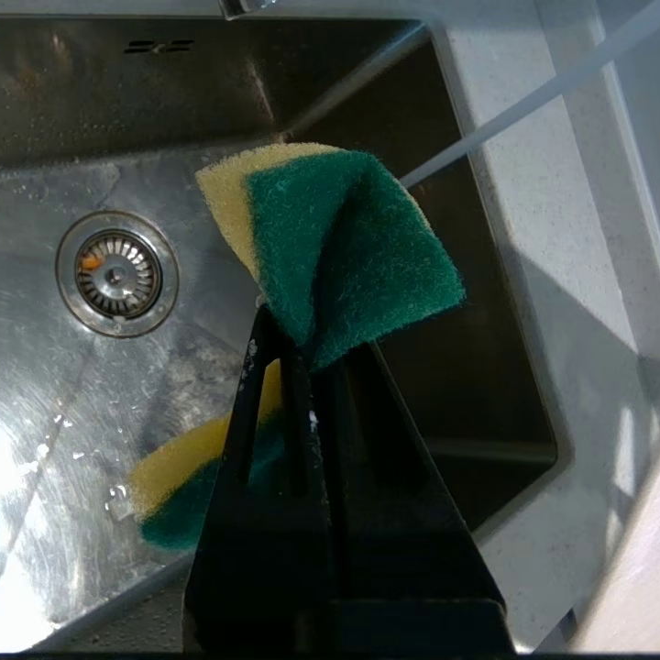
> The green-and-yellow sponge doesn't move, so does the drain have to travel farther from the camera or closer to the camera to get to it?
Closer
> In the picture, would the drain be moved right or left to get to the green-and-yellow sponge?
Right
> Is the width of the drain greater than 30cm?
Nope
